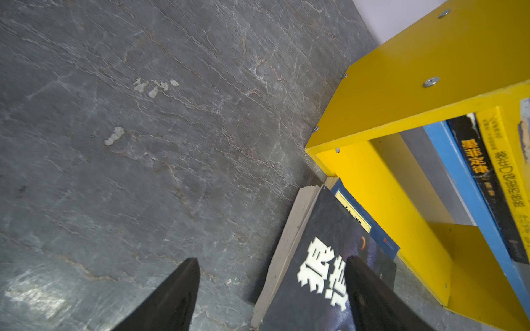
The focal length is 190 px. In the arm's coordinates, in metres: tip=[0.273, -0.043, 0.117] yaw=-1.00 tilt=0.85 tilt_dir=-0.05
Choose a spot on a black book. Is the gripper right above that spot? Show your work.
Black book: pixel (476, 160)
Where the gripper would land: (207, 236)
Error right in the picture: about 0.172 m
Error up in the picture: about 0.063 m
Picture right, in the arm's axes = (cos(yaw), sin(yaw)) = (cos(-1.00), sin(-1.00)) = (0.540, -0.841)
Picture up, in the arm's axes = (-sin(yaw), cos(yaw)) = (0.841, 0.540)
Move = error right * picture right + error up * picture up = 0.172 * (0.540, -0.841) + 0.063 * (0.841, 0.540) = (0.146, -0.111) m
New position = tip + move = (0.273, -0.043) + (0.146, -0.111) = (0.419, -0.154) m
Length of the move = sqrt(0.146^2 + (-0.111)^2) = 0.183 m
Lined up (within 0.02 m)? 0.183 >= 0.02, so no
